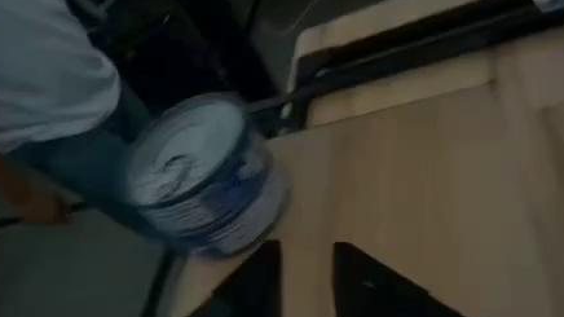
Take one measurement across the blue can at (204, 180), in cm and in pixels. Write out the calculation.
True size ≈ 7.9 cm
Opposite edges: (142, 215), (267, 147)
Size in pixels = sqrt((267 - 142)^2 + (215 - 147)^2) = 142 px
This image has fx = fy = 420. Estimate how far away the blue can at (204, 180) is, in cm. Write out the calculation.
Depth = focal length * true size / size in pixels = 420 * 7.9 / 142 = 23.4 cm
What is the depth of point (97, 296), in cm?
157.8
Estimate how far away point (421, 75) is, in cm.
49.5
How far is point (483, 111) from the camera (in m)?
0.232
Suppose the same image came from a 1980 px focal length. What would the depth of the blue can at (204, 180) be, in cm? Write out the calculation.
Depth = focal length * true size / size in pixels = 1980 * 7.9 / 142 = 110.2 cm
